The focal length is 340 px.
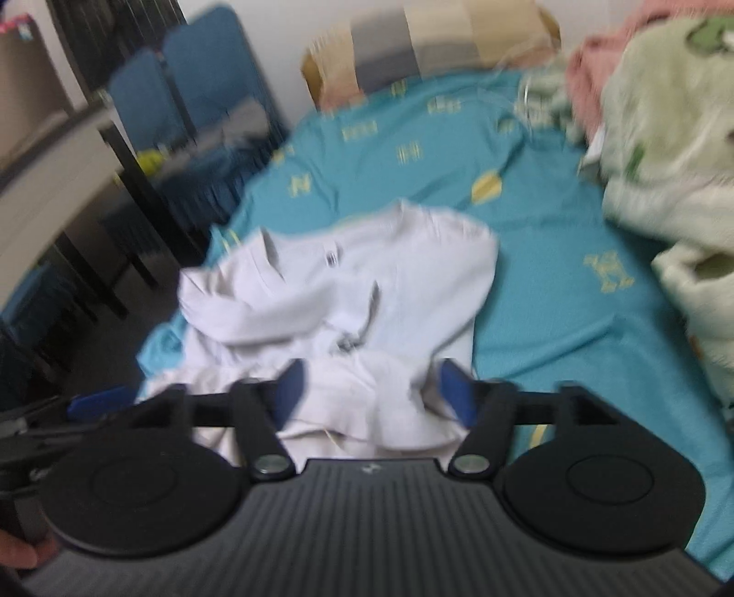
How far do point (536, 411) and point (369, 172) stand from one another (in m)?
0.48

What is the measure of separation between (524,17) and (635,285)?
2.898 feet

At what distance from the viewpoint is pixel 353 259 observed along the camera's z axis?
0.34 metres

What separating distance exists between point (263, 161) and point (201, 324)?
0.86m

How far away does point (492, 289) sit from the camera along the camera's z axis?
0.29m

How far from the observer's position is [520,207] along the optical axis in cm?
36.1

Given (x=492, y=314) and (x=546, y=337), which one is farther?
(x=492, y=314)

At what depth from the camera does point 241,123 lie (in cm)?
100.5

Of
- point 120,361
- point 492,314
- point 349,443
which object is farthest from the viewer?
point 120,361

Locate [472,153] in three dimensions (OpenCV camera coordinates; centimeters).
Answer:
(14.7, -19.4, 46.3)

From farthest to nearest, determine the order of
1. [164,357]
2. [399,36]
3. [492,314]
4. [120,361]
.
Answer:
[120,361] > [399,36] > [164,357] > [492,314]

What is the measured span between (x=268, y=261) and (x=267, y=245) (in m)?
0.03

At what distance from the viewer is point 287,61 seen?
1.04m

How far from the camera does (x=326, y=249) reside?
380 mm

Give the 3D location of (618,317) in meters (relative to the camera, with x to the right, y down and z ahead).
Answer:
(0.208, 0.027, 0.235)

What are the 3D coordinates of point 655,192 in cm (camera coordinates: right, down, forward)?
(23.1, -7.6, 20.0)

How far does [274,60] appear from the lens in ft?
3.41

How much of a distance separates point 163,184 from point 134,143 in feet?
1.62

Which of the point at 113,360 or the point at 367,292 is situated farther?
the point at 113,360

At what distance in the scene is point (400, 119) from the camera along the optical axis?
63.3cm

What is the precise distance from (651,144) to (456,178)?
0.26 m

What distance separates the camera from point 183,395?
0.08 m
